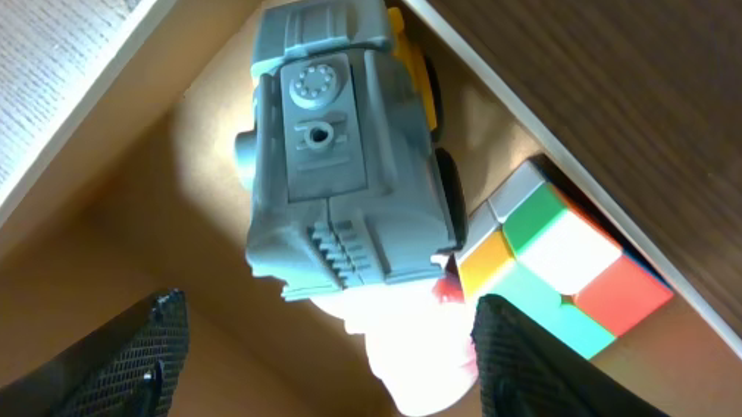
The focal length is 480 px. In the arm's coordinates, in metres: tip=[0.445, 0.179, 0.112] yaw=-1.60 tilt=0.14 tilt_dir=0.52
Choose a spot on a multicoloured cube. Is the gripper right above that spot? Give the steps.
Multicoloured cube: at (539, 257)
Spot straight below the gripper: (334, 267)
Error right in the picture ≈ 0.071 m
Error up in the picture ≈ -0.027 m, after correcting for the viewing angle (in raw pixels, the point is above the landing spot)
Picture right, in the arm's axes = (cos(yaw), sin(yaw)) = (cos(-1.60), sin(-1.60)) = (-0.029, -1.000)
Picture up, in the arm's axes = (-sin(yaw), cos(yaw)) = (1.000, -0.029)
Move = error right × picture right + error up × picture up = 0.071 × (-0.029, -1.000) + (-0.027) × (1.000, -0.029) = (-0.029, -0.070) m
Goal = tip + move = (0.445, 0.179) + (-0.029, -0.070) = (0.416, 0.109) m
Distance to move = √((-0.029)² + (-0.070)²) = 0.076 m
Lined up (within 0.02 m)? 0.076 ≥ 0.02, so no
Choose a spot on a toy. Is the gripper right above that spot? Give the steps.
Toy: at (350, 178)
Spot straight below the gripper: (334, 267)
Error right in the picture ≈ 0.003 m
Error up in the picture ≈ 0.023 m
Picture right, in the arm's axes = (cos(yaw), sin(yaw)) = (cos(-1.60), sin(-1.60)) = (-0.029, -1.000)
Picture up, in the arm's axes = (-sin(yaw), cos(yaw)) = (1.000, -0.029)
Move = error right × picture right + error up × picture up = 0.003 × (-0.029, -1.000) + 0.023 × (1.000, -0.029) = (0.023, -0.004) m
Goal = tip + move = (0.445, 0.179) + (0.023, -0.004) = (0.468, 0.175) m
Distance to move = √(0.023² + (-0.004)²) = 0.023 m
Lined up (within 0.02 m)? 0.023 ≥ 0.02, so no
